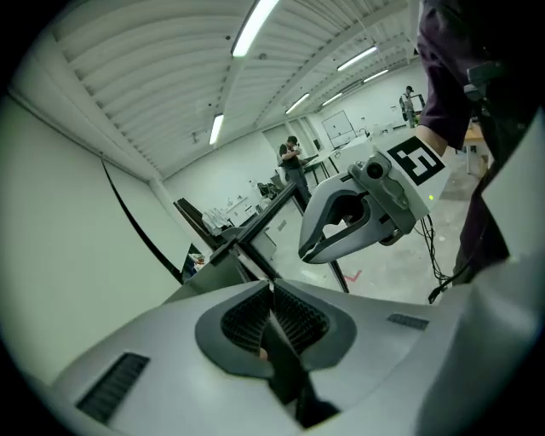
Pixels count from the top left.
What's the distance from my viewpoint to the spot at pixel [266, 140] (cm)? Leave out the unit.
486.5
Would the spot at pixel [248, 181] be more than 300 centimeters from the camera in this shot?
Yes
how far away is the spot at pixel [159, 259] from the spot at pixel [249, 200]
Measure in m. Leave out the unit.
3.547
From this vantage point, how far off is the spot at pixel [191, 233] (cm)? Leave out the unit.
289.6
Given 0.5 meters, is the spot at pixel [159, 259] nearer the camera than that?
No
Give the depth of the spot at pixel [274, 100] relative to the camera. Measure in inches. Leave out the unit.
125.6
